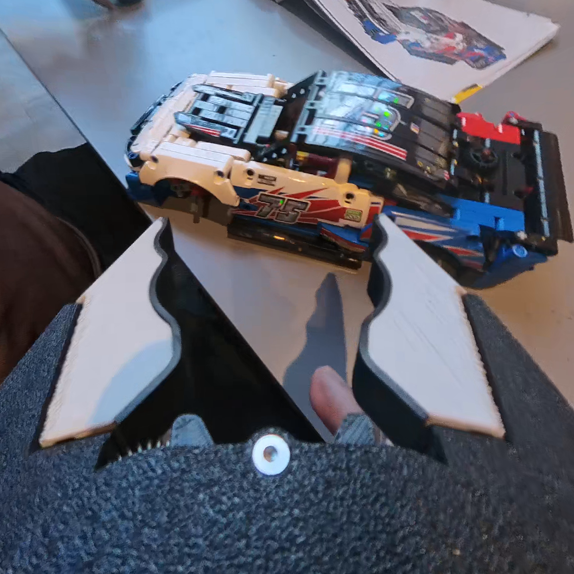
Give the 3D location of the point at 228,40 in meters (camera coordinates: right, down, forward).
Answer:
(-0.067, -0.286, 0.333)

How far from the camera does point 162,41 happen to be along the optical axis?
1.093ft

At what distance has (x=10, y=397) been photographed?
0.212 ft

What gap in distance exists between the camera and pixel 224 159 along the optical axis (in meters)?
0.198

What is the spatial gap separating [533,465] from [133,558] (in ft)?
0.206

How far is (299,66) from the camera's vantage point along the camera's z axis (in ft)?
1.030

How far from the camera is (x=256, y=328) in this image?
0.212m

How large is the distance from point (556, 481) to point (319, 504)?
0.040 m

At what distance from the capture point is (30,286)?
24.0 centimetres

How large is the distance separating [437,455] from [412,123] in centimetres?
18.8

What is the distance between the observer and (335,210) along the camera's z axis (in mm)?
199

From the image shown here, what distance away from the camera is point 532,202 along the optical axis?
0.197 meters

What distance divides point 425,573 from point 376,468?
1.2cm

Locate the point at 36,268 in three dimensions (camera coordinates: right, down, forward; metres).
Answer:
(-0.202, -0.018, 0.251)

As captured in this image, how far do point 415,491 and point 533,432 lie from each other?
1.14 inches

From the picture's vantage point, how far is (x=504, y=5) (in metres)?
0.354

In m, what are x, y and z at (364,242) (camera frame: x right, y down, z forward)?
(0.048, -0.031, 0.205)
